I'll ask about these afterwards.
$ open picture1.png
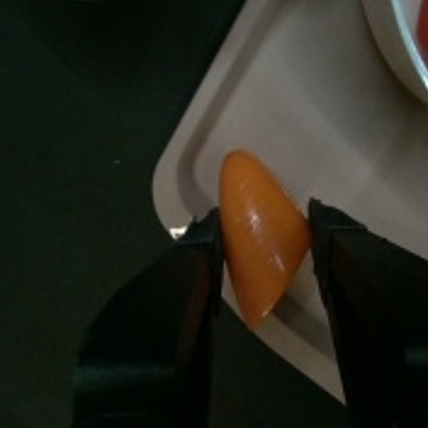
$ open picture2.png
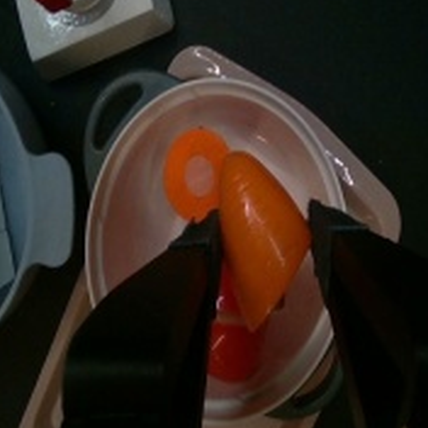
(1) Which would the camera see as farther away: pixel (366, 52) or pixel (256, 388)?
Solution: Pixel (366, 52)
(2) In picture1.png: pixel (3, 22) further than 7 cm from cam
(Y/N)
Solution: Y
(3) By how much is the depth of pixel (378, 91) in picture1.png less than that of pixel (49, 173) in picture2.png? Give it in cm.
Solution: 2.7 cm
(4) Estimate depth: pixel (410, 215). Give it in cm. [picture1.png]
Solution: 17.0 cm
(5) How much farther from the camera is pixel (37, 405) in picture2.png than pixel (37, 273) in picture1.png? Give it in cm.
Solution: 3.3 cm
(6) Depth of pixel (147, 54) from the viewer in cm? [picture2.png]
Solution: 22.6 cm
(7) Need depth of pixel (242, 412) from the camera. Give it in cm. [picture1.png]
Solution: 21.4 cm
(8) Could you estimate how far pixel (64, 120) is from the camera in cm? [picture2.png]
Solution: 23.5 cm
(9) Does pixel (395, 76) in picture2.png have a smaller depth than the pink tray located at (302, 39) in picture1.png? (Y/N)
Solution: N
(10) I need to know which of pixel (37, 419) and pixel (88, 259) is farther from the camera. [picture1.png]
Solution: Pixel (37, 419)
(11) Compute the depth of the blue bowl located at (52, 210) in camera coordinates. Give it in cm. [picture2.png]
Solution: 18.8 cm
